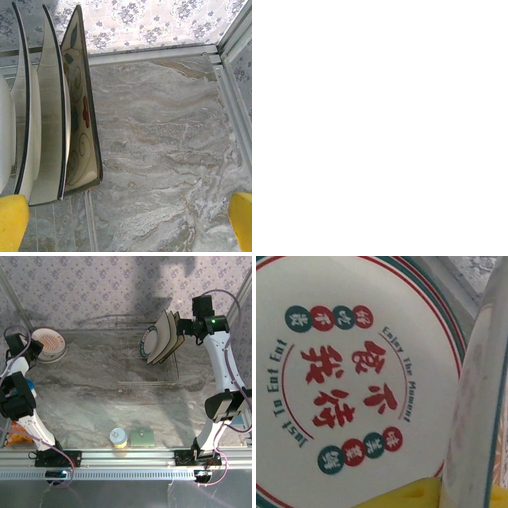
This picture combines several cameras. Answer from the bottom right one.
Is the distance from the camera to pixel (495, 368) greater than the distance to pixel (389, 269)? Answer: Nope.
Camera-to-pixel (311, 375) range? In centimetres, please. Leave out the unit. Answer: 21.3
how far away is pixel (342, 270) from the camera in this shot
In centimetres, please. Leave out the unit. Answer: 23.2
